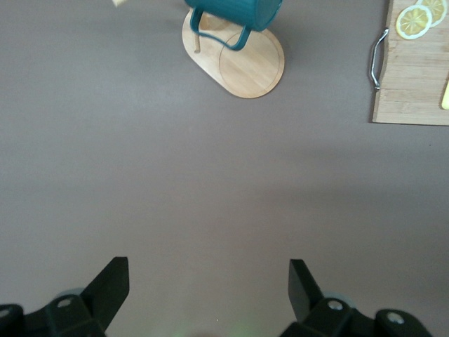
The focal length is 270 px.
Q: Determine the lateral and vertical displacement of the end effector required to align it with the cup at column 234, row 10 in the gripper's frame. Roughly is fine.
A: 2 cm to the right, 22 cm up.
Q: In the direction the gripper is pointing, how far off is the cup at column 234, row 10? Roughly is fine.
A: 14 cm.
